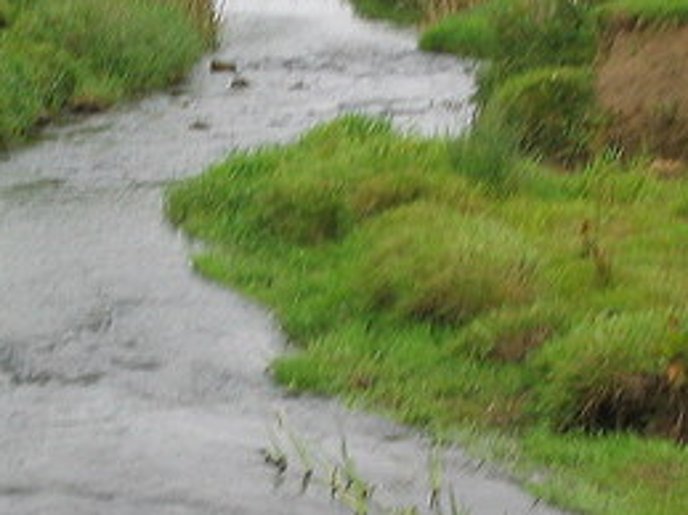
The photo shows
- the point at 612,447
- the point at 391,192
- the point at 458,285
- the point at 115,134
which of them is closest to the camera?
the point at 612,447

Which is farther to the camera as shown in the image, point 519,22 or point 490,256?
point 519,22

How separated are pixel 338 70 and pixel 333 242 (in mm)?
12103

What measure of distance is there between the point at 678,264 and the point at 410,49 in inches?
646

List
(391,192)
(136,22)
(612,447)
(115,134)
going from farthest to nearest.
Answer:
(136,22), (115,134), (391,192), (612,447)

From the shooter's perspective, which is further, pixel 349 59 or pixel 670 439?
pixel 349 59

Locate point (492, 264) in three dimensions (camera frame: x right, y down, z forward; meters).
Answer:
(1.24, 0.05, 14.78)

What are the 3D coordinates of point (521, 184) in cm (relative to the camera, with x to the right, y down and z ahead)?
(185, -76, 1834)

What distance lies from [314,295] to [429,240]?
1148 millimetres

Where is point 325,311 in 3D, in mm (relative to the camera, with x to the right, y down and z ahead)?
(-166, 475, 15333)

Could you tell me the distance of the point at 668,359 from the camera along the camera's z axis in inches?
483

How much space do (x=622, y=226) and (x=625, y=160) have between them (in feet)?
11.3

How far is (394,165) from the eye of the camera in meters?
18.5

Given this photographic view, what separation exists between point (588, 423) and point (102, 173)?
1089 cm

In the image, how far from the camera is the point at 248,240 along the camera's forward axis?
58.7 ft

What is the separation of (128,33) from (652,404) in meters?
18.4

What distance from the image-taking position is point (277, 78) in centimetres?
2879

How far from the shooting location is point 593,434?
39.8 feet

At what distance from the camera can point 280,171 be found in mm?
19460

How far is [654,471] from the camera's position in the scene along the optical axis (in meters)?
11.5

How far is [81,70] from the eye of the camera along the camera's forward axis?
90.3 ft

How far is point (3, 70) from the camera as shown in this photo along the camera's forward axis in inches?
1013

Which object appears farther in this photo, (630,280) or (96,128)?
(96,128)
